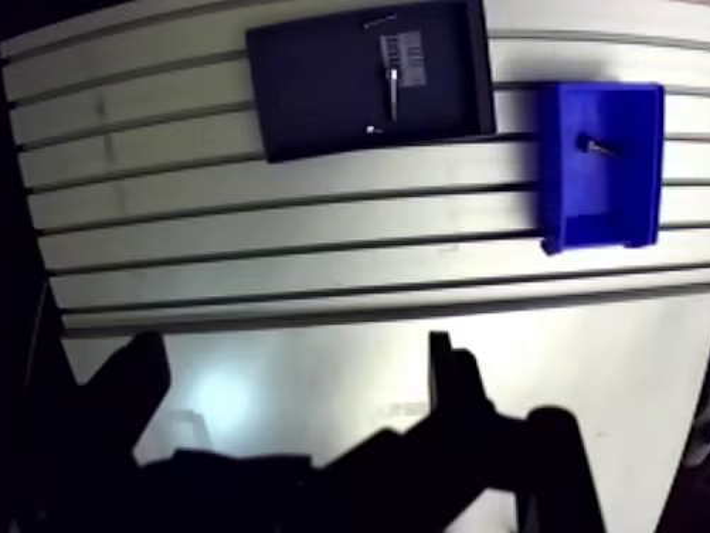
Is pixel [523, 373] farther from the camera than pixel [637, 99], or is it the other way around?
Pixel [523, 373].
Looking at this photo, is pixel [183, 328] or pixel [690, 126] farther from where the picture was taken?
Pixel [183, 328].
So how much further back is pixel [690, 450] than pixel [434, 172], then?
12.1cm.
